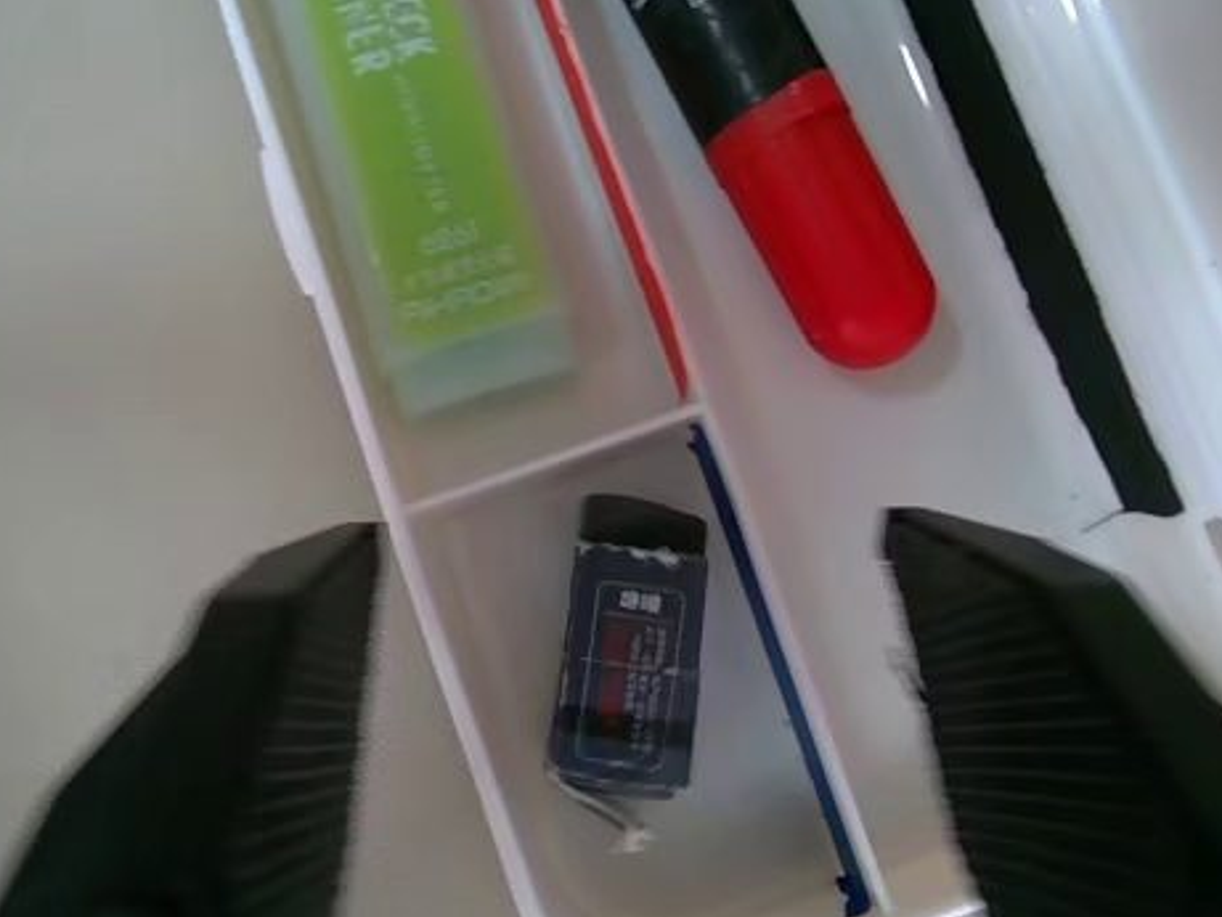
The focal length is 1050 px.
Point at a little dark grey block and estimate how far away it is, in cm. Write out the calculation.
Pixel: (626, 679)
Edge pixels: (615, 798), (646, 503)
Size in the image = sqrt((646 - 615)^2 + (798 - 503)^2) = 297 px
Physical size ≈ 3.6 cm
Distance = focal length * physical size / size in the image = 1050 * 3.6 / 297 = 12.7 cm
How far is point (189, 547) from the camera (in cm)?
13.4
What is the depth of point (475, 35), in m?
0.138
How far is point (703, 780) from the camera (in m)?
0.129
